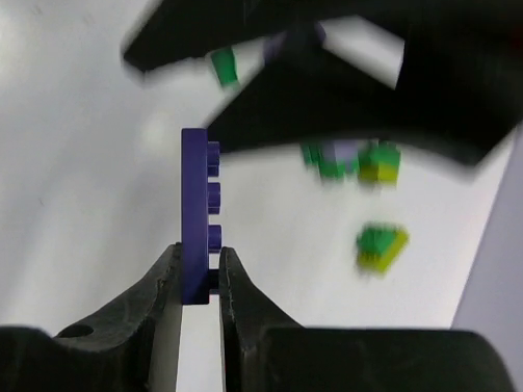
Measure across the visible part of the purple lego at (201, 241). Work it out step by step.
Physical size ≈ 6.0 cm
Opposite edges: (201, 129), (201, 304)
Size in pixels = 304 − 129 = 175 px
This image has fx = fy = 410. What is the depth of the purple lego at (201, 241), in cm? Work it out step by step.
Depth = focal length × physical size / size in pixels = 410 × 6.0 / 175 = 14.1 cm
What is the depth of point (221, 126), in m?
0.181
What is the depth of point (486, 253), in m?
0.596
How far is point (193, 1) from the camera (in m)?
0.112
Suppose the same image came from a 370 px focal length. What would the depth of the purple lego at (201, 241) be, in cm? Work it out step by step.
Depth = focal length × physical size / size in pixels = 370 × 6.0 / 175 = 12.7 cm
